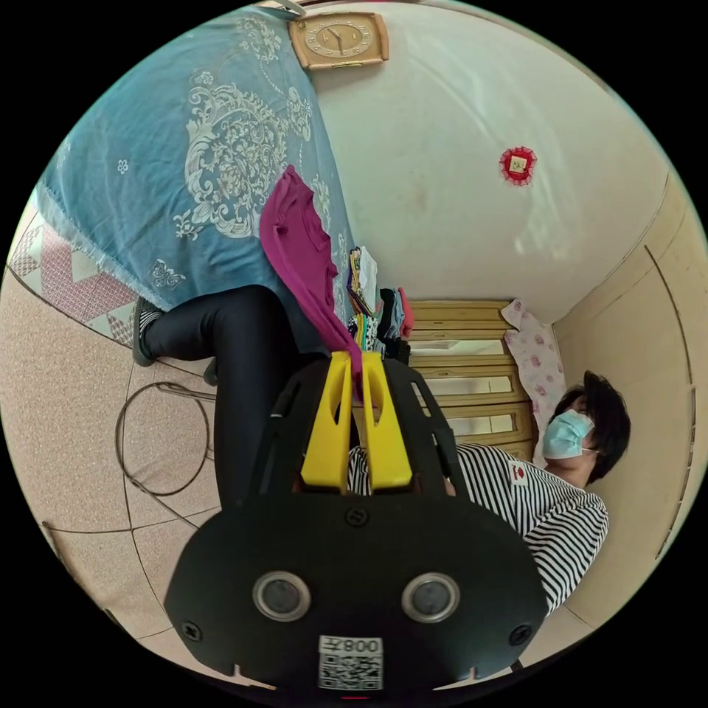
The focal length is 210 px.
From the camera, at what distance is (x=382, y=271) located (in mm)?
2323

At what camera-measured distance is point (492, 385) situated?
234.6 centimetres

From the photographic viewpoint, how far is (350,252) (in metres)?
1.724

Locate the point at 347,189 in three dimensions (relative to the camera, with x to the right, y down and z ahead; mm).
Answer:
(-71, -1386, 1350)

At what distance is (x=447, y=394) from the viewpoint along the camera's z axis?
7.855 ft

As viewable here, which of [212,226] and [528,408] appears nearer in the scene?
[212,226]

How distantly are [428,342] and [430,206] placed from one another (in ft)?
5.325

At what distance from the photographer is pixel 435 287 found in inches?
100.34

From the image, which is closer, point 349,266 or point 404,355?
point 349,266

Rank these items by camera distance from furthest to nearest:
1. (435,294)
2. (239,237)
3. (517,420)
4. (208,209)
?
(435,294), (517,420), (239,237), (208,209)

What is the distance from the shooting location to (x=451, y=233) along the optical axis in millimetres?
1705

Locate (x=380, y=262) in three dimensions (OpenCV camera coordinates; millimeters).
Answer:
(267, -1115, 2185)

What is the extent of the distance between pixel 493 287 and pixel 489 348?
844mm

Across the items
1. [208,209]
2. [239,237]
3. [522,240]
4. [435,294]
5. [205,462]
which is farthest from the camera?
[435,294]

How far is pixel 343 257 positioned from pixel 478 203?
1.315 m

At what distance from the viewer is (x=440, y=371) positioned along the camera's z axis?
2.488 m

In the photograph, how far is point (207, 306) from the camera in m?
0.445

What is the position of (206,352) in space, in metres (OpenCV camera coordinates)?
(-0.411, -0.025, 0.484)

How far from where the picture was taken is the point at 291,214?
2.009 feet

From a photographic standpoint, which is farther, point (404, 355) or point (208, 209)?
point (404, 355)

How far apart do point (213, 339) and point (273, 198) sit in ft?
1.399

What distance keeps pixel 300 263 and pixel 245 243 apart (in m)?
0.314

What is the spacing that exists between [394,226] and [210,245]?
1.824m
